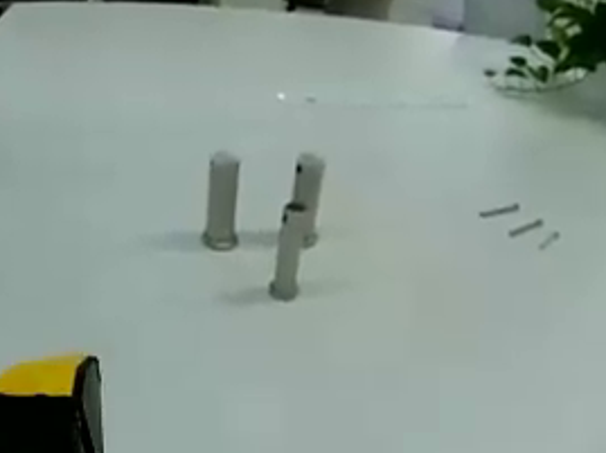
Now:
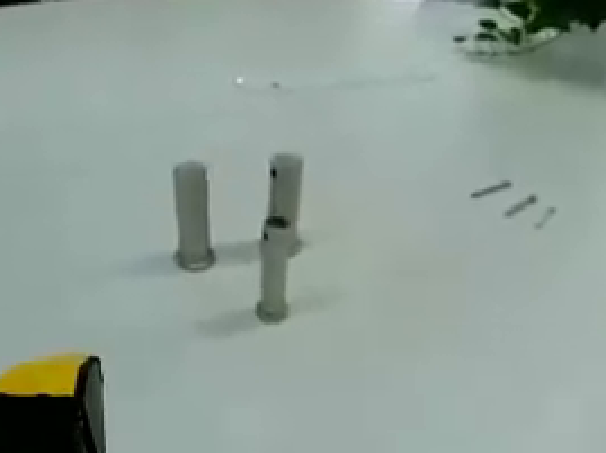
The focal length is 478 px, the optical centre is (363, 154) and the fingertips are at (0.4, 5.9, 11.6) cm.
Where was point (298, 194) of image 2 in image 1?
[318, 191]
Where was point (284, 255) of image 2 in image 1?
[299, 245]
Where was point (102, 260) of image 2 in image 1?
[134, 234]
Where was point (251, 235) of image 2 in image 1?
[273, 225]
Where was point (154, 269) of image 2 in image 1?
[180, 244]
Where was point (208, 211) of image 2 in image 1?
[236, 200]
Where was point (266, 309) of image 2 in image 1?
[279, 290]
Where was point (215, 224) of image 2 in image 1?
[241, 212]
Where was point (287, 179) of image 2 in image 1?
[310, 176]
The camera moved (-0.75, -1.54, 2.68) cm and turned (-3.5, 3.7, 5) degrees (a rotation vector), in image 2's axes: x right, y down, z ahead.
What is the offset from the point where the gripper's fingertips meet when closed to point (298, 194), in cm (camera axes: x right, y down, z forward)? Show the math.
In image 1: (318, 191)
Lens distortion: small
With the camera's turn undone = (318, 191) rotated by (3.5, -3.7, -5) degrees = (289, 167)
Disparity in y = 167 - 194 = -27 px
Pixels from centre = 167 - 154 = 13 px
Depth = (focal length · move down - pixels from centre · move ahead) / disparity = (478 · (-1.54) - 13 · 2.68) / (-27) = (-736.12 - 34.84) / (-27) = -770.96 / (-27) = 28.6 cm
Right of the camera = (x - centre x) · depth / focal length = (298 - 363) · 28.6 / 478 = -3.9 cm
Down from the camera = (y - centre y) · depth / focal length = (194 - 154) · 28.6 / 478 = 2.4 cm
From the fingertips = (right, down, depth) - fingertips = (-3.9, 2.4, 28.6) - (0.4, 5.9, 11.6) = (-4.3, -3.5, 17.0) cm
Between the fingers? no
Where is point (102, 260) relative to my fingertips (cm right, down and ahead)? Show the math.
In image 1: (134, 234)
Lens distortion: too large to triangulate
Depth ≈ 25.9 cm
Right of the camera ≈ -16.2 cm
Down from the camera ≈ 6.6 cm
From the fingertips = (right, down, depth) - fingertips = (-16.2, 6.6, 25.9) - (0.4, 5.9, 11.6) = (-16.6, 0.7, 14.3) cm
Between the fingers? no
